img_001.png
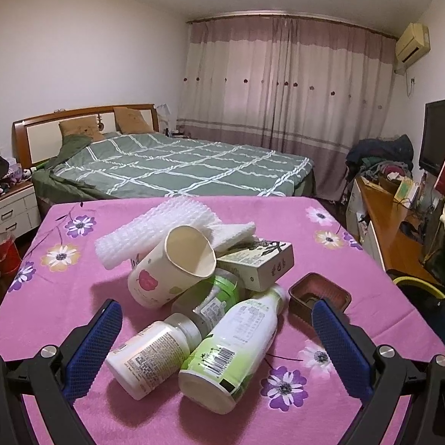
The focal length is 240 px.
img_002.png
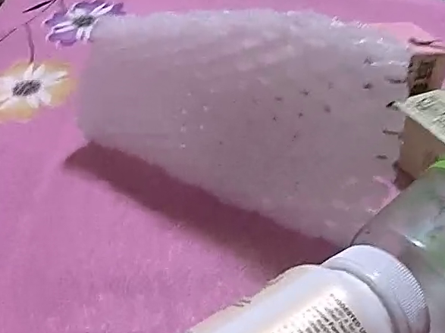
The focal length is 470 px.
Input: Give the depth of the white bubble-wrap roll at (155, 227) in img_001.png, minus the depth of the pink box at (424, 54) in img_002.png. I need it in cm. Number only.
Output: 5
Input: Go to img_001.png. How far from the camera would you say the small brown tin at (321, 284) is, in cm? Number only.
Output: 28
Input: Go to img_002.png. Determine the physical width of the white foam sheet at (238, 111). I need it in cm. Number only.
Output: 8
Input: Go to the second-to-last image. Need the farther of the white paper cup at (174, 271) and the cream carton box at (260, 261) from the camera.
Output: cream carton box
